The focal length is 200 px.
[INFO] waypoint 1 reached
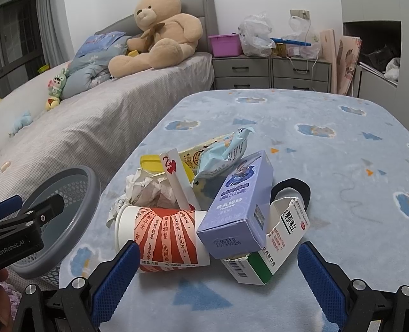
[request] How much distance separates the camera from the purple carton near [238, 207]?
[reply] 14.2 centimetres
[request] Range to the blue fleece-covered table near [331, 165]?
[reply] 26.1 centimetres
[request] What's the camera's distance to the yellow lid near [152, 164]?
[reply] 23.4 centimetres
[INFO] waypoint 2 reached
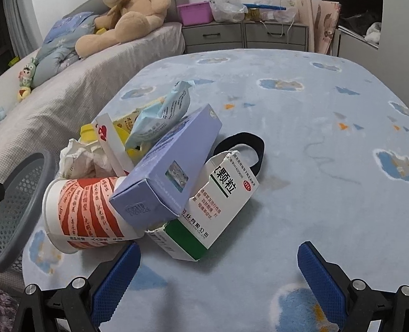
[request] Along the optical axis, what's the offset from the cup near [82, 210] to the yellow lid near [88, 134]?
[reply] 7.0 centimetres
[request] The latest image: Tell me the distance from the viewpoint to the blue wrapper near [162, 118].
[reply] 19.6 centimetres
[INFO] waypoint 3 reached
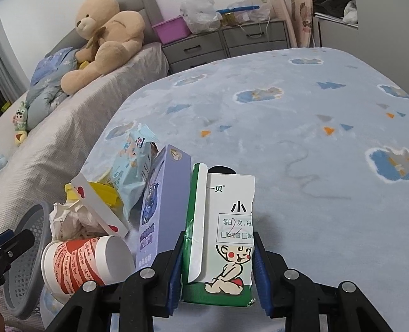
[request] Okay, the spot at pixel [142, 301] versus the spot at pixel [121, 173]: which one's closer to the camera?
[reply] the spot at pixel [142, 301]
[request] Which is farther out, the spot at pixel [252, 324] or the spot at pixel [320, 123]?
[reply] the spot at pixel [320, 123]
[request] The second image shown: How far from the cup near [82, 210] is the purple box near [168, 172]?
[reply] 7.7 centimetres
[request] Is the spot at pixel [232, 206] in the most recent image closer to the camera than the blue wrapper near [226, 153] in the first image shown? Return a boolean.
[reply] true
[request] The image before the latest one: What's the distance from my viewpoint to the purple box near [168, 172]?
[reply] 11.6 centimetres
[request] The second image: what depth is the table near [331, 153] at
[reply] 19.3 centimetres
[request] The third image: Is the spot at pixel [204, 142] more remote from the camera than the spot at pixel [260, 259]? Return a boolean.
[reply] true
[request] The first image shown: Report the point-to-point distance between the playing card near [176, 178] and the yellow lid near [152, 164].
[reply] 4.2 centimetres
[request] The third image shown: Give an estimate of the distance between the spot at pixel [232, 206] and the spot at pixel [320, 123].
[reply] 19.6 centimetres
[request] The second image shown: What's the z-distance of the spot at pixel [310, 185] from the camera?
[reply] 17.0 centimetres
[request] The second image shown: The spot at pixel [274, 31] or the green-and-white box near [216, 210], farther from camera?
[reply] the spot at pixel [274, 31]
